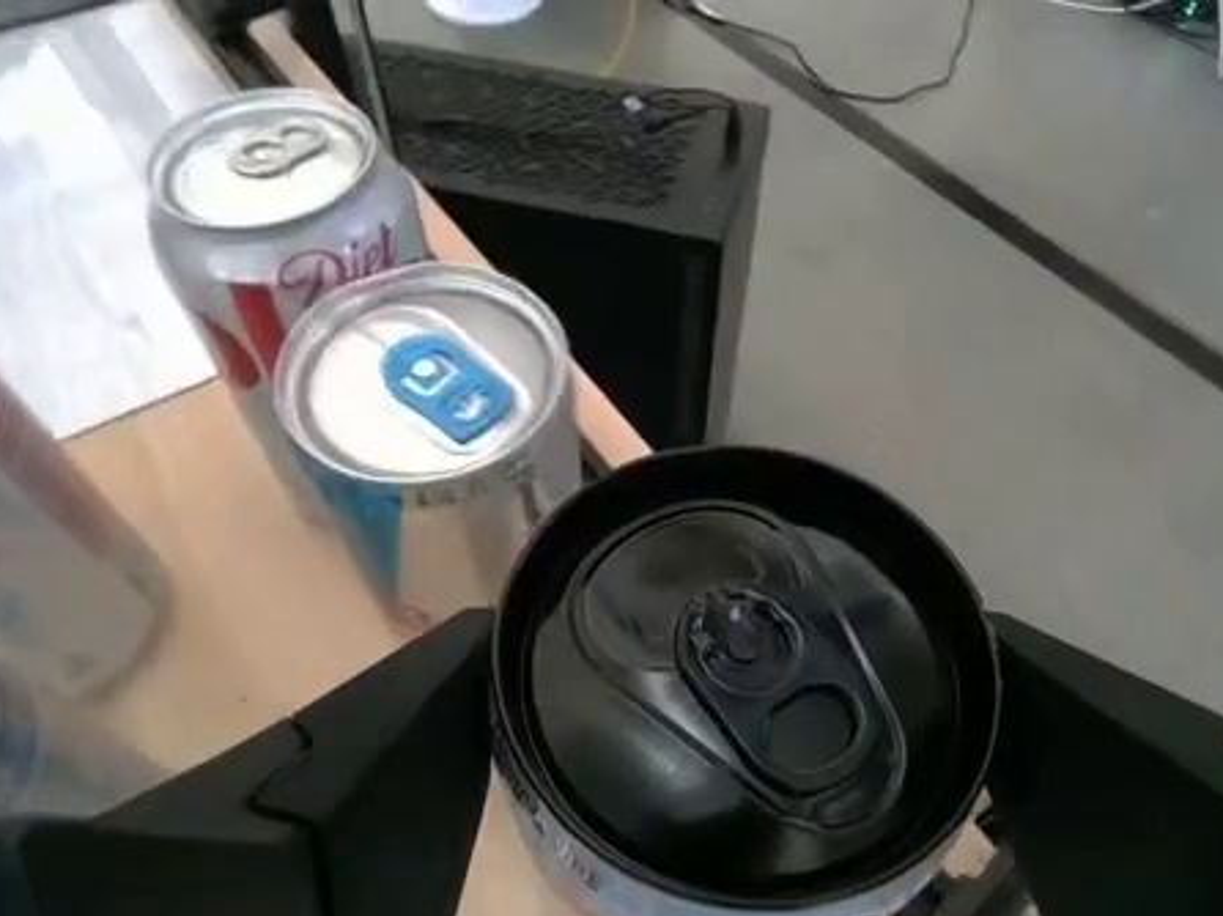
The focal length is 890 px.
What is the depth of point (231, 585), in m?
0.257
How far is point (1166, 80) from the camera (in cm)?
210.8
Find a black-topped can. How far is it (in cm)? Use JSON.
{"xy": [747, 676], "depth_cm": 9.5}
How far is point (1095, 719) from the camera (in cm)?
7.8
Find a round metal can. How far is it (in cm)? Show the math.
Pixel: (286, 218)
Edge pixels: (203, 338), (418, 217)
Span in the image = √((418 - 203)² + (338 - 217)²) = 247 px
True span ≈ 6.2 cm
Depth = focal length · true span / span in the image = 890 · 6.2 / 247 = 22.3 cm
